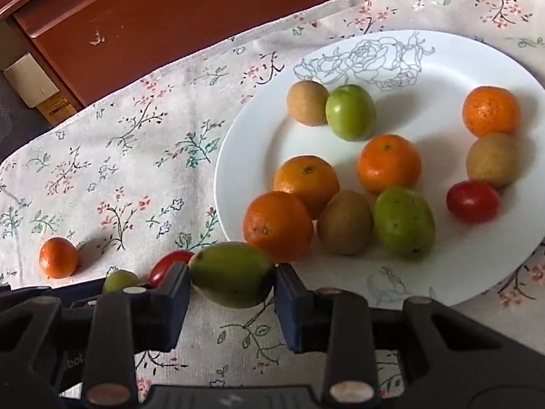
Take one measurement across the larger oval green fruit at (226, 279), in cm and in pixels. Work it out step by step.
Real size ≈ 2.4 cm
Edges: (216, 303), (244, 243)
Apparent size = sqrt((244 - 216)^2 + (303 - 243)^2) = 66 px
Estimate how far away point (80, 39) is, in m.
0.350
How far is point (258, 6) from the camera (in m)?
0.339
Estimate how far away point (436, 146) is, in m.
0.210
